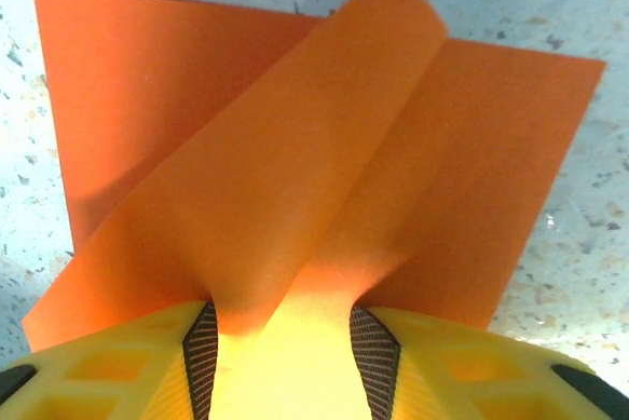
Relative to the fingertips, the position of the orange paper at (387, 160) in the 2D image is higher.
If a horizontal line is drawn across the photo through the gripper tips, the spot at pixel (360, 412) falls below it.
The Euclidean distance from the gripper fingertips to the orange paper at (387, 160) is 4.4 centimetres.
